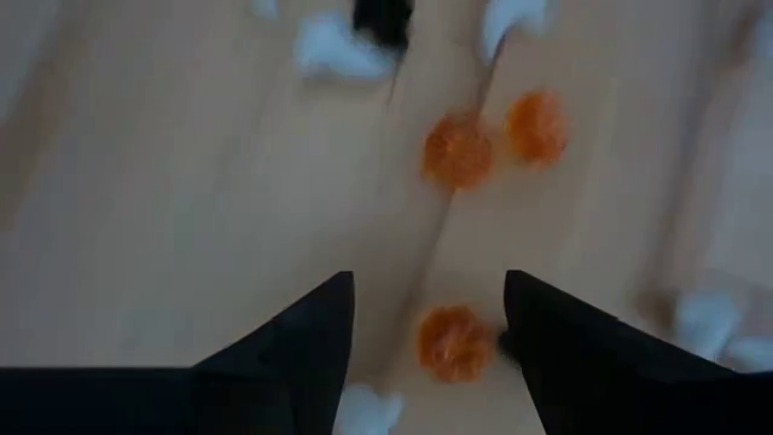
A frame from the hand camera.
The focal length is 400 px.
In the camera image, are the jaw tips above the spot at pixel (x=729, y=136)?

no

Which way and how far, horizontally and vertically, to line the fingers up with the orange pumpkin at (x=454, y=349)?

1.0 centimeters to the right, 2.7 centimeters down

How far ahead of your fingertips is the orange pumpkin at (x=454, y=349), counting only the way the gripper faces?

0.7 centimeters

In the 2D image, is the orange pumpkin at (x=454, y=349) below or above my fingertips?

below

